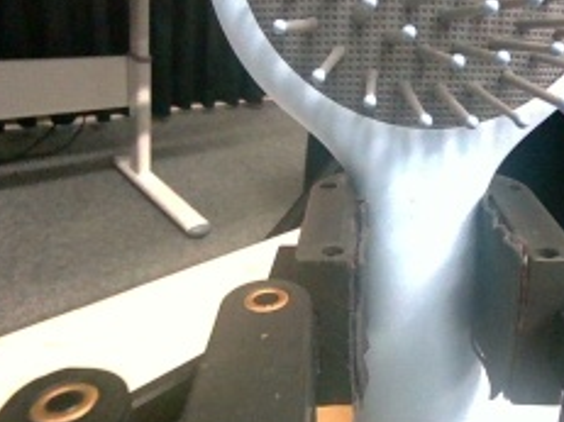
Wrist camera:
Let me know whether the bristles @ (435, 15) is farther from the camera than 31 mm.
yes
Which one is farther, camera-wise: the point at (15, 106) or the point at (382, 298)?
the point at (15, 106)
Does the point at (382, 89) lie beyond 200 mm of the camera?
no
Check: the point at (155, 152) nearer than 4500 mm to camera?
yes
